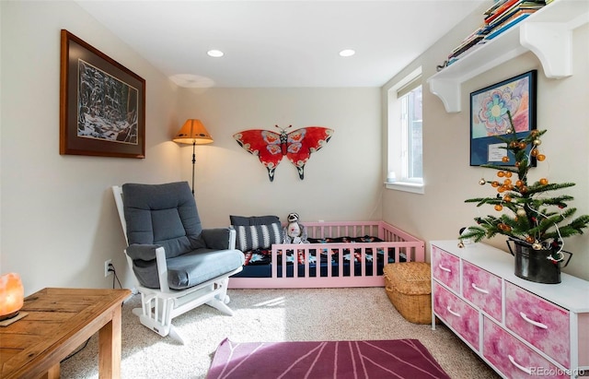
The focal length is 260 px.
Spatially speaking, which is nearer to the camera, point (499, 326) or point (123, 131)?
point (499, 326)

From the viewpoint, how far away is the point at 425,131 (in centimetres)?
252

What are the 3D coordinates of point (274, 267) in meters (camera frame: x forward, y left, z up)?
(2.61, 0.20, -0.77)

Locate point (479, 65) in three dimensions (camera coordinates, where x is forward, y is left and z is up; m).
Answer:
(1.74, -1.22, 0.81)

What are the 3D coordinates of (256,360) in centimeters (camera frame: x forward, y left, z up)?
(159, 23, -103)

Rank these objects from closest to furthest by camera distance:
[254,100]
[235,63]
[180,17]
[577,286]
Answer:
[577,286] < [180,17] < [235,63] < [254,100]

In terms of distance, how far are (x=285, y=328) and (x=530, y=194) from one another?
1690 mm

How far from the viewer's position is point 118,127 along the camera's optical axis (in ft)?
7.29

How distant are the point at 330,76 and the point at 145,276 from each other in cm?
273

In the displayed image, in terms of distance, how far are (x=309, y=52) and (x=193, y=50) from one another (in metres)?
1.07

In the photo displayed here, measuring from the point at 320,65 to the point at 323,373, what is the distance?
267cm

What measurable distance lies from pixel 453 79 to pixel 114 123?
2693mm

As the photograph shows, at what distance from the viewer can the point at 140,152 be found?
256 cm

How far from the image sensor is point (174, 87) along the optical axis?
10.8 ft

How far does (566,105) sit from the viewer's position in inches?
50.1

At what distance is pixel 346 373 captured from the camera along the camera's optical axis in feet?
4.88

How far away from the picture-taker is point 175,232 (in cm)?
236

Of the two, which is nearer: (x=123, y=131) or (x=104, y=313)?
(x=104, y=313)

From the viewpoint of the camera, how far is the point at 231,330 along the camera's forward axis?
1.92m

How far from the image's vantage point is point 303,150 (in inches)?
138

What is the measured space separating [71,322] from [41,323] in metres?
0.12

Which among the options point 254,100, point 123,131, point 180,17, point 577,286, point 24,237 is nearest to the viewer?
point 577,286

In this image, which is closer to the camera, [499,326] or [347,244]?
[499,326]
